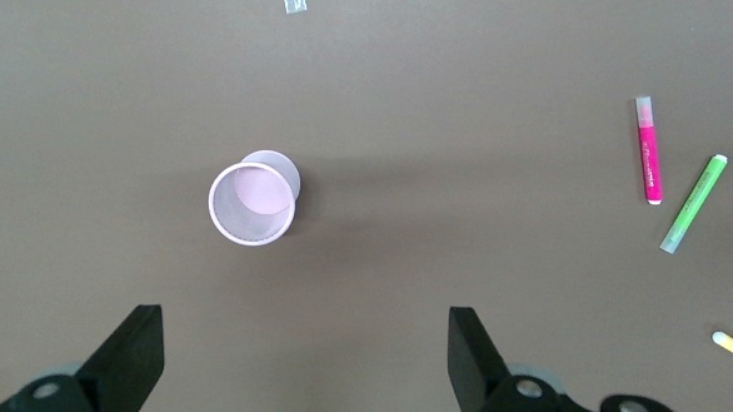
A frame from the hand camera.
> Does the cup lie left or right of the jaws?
left
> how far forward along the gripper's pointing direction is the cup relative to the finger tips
around 43.1 cm
